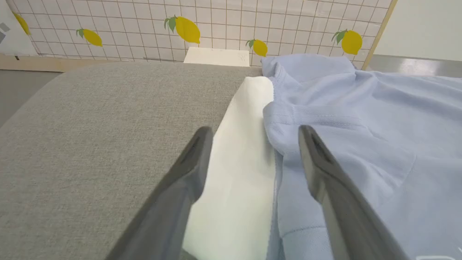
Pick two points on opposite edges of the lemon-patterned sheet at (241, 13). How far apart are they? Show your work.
Physical size ≈ 126.4 cm
Edges: (15, 13), (386, 13)
Apparent size = 386 - 15 = 371 px
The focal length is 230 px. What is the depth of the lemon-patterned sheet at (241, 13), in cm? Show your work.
Depth = focal length × physical size / apparent size = 230 × 126.4 / 371 = 78.4 cm
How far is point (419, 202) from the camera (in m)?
0.181
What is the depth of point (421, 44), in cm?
102.3
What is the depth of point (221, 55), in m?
0.814
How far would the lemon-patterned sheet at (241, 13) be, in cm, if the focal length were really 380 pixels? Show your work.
Depth = focal length × physical size / apparent size = 380 × 126.4 / 371 = 129.5 cm
